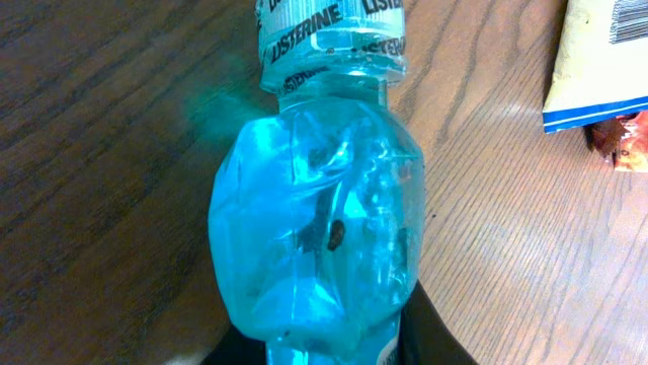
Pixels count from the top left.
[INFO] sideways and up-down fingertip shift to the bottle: 0 mm left, 44 mm up
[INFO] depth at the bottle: 58 mm
